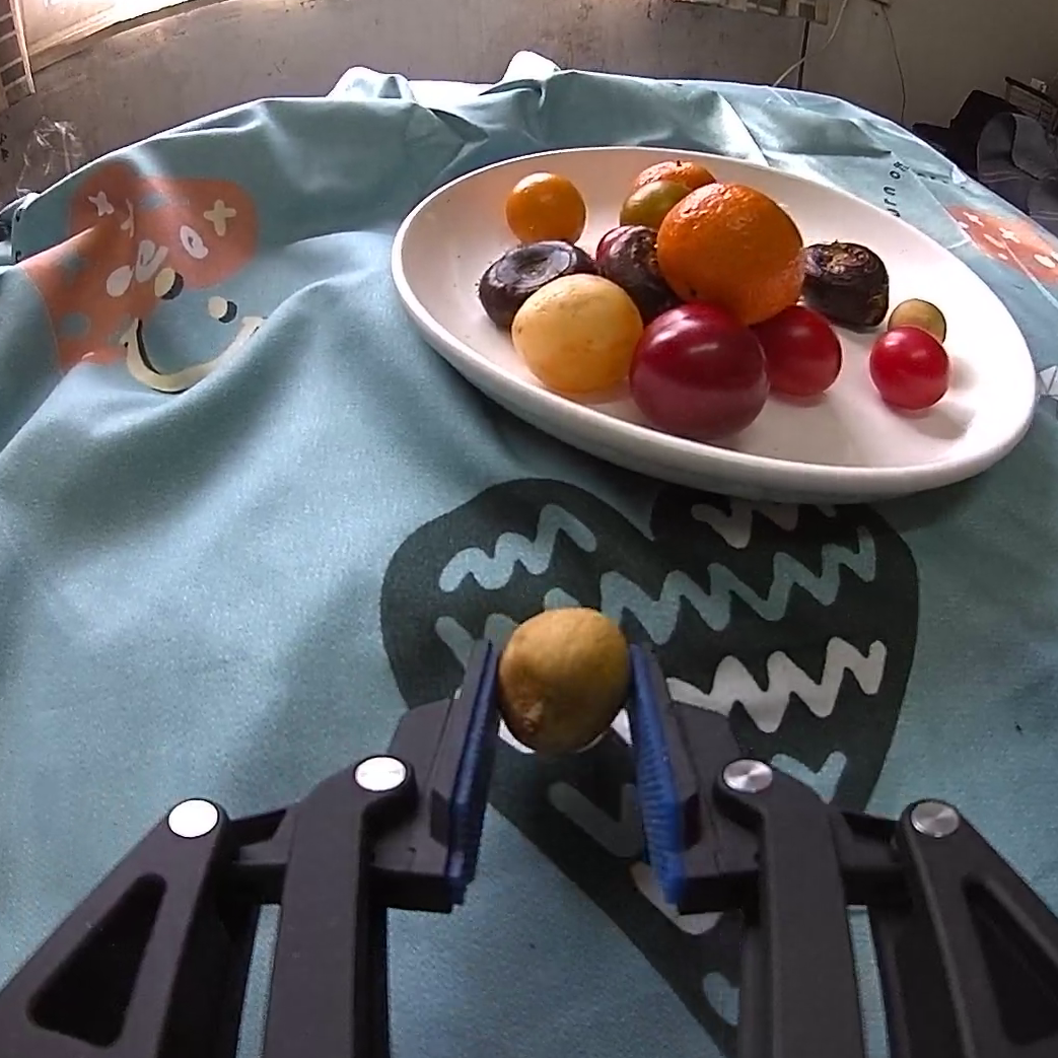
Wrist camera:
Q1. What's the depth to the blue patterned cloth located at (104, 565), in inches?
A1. 5.8 inches

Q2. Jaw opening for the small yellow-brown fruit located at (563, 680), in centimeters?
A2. 2.4 centimeters

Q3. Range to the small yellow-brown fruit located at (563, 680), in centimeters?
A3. 10.8 centimeters

